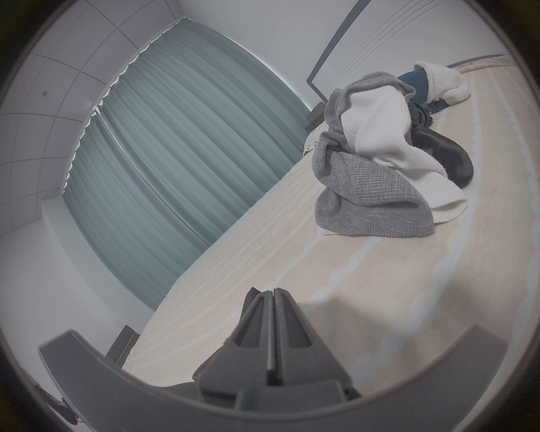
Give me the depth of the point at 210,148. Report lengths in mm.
1245 mm

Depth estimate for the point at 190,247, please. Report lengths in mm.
1440 mm

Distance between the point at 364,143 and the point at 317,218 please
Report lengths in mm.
114 mm

